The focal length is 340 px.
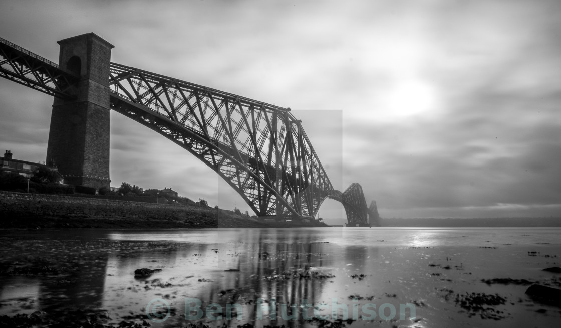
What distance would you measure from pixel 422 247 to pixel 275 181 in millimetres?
48460

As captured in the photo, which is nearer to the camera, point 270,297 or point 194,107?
point 270,297

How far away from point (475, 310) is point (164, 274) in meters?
7.15

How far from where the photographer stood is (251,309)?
5.79 m

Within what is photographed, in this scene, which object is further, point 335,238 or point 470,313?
point 335,238

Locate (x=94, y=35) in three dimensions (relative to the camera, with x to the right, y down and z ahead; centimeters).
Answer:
(-1943, -1341, 3588)

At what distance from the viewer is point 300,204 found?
76062mm

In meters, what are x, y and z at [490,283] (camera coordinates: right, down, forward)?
(5.49, 3.11, 8.98)

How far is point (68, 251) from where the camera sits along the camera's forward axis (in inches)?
515

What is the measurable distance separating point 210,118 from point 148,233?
2811 cm

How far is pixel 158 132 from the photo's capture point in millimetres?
47656

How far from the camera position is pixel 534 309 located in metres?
6.29

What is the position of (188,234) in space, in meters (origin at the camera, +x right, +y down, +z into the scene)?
(-8.12, 6.22, 30.36)

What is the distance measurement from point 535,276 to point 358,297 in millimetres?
6815

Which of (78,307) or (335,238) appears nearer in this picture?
(78,307)

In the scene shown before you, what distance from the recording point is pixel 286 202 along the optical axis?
68125 millimetres

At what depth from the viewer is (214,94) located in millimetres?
56000

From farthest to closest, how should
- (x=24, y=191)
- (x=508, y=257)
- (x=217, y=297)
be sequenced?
(x=24, y=191) → (x=508, y=257) → (x=217, y=297)

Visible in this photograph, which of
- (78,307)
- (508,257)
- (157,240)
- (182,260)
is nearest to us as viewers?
(78,307)

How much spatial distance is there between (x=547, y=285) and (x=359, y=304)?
19.3ft

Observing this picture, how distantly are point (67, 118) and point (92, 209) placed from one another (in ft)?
35.1

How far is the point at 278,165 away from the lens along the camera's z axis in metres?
68.2

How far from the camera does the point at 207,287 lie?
24.6ft
